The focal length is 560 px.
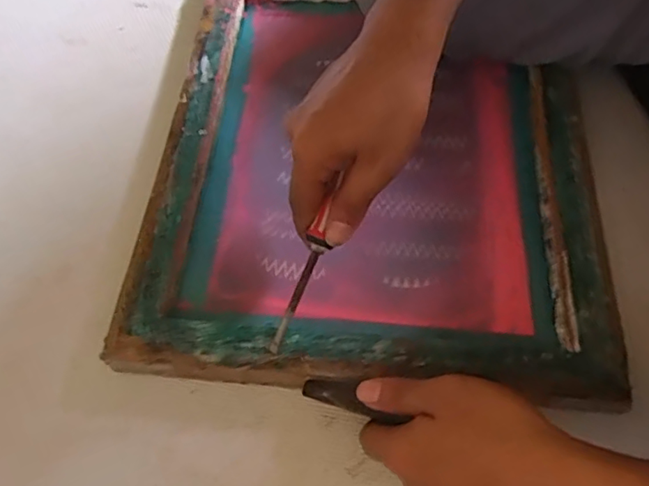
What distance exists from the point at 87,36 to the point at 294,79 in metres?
0.235

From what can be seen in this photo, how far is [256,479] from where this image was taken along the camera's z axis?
37.9cm

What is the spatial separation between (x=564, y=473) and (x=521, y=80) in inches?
15.70

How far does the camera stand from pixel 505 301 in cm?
44.5

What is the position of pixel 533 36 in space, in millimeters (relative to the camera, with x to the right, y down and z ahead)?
(173, -171, 471)

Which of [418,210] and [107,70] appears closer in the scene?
[418,210]

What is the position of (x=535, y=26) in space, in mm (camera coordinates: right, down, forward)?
(171, -176, 463)

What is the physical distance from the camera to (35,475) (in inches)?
14.83

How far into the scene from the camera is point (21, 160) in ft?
1.707

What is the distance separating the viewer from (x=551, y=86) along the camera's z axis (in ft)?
1.638

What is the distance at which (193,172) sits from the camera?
466mm

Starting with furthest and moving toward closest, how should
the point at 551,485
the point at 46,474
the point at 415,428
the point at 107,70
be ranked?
the point at 107,70 > the point at 46,474 > the point at 415,428 > the point at 551,485

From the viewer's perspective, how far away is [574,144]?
46.3 cm

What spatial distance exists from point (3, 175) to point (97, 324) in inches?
7.47

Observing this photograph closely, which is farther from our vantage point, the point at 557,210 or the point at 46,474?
the point at 557,210

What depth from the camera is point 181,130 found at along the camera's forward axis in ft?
1.577

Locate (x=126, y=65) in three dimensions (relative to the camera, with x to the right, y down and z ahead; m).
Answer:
(-0.210, -0.188, 0.586)

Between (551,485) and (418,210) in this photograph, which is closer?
(551,485)

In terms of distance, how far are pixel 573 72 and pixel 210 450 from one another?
43.9 centimetres

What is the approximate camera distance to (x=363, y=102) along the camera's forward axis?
339mm

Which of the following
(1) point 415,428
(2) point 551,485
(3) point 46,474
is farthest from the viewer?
(3) point 46,474

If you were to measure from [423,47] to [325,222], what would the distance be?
0.409ft

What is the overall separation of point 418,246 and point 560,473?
0.231 meters
